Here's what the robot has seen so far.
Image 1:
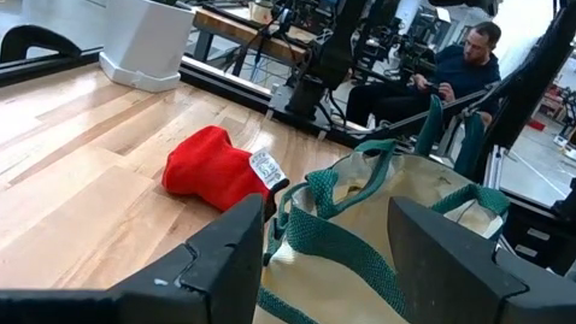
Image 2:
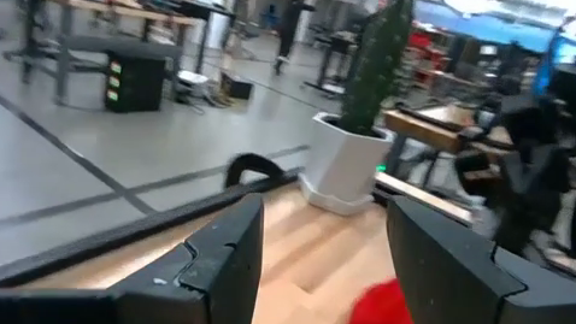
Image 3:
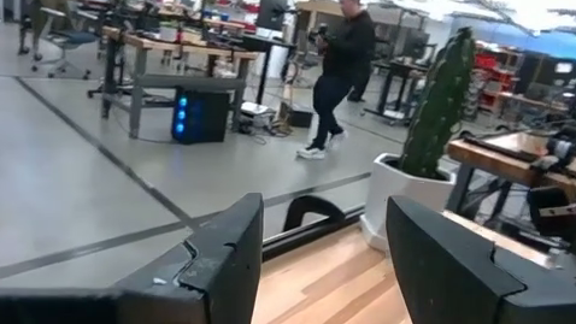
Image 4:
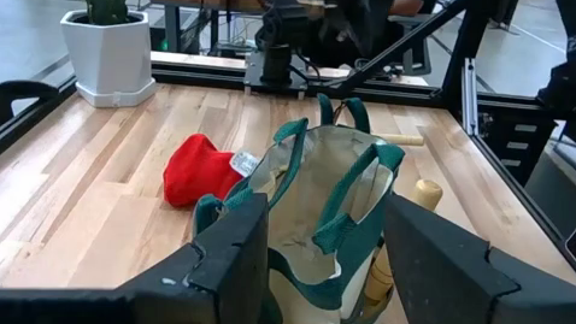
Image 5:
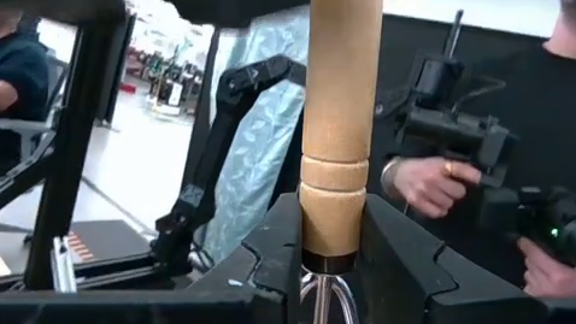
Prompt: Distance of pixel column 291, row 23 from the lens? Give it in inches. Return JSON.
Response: {"estimate_in": 87.8}

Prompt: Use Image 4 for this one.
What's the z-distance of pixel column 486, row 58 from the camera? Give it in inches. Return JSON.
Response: {"estimate_in": 156.8}

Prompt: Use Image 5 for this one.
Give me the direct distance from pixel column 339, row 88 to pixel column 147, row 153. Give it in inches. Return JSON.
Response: {"estimate_in": 152.7}

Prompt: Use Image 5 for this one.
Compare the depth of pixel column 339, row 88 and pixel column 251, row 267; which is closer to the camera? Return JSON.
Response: {"estimate": "pixel column 251, row 267"}

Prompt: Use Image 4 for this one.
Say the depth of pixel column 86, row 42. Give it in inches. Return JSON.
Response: {"estimate_in": 23.9}

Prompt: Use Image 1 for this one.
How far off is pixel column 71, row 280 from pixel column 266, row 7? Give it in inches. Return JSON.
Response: {"estimate_in": 74.8}

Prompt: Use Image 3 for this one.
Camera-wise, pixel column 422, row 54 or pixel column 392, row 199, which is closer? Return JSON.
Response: {"estimate": "pixel column 392, row 199"}

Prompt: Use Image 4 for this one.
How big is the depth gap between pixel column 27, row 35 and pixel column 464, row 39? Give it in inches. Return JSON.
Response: {"estimate_in": 106.1}

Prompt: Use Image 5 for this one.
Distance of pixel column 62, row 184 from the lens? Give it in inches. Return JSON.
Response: {"estimate_in": 21.1}

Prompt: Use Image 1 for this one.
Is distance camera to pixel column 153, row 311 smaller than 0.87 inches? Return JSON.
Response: {"estimate": false}

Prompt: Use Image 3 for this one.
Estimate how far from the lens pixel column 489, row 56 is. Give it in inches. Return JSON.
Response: {"estimate_in": 194.3}

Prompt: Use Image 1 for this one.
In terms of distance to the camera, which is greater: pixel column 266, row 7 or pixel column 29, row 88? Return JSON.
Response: {"estimate": "pixel column 266, row 7"}

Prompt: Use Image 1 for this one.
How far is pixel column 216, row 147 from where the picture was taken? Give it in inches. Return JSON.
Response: {"estimate_in": 16.3}

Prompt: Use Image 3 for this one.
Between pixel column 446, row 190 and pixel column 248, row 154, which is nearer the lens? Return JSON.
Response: {"estimate": "pixel column 446, row 190"}

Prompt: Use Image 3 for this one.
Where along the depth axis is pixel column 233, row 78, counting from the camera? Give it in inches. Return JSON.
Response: {"estimate_in": 148.8}

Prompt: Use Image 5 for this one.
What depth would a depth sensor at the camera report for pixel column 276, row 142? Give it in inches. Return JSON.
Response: {"estimate_in": 87.7}

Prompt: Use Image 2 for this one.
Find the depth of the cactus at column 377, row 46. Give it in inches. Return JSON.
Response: {"estimate_in": 23.6}

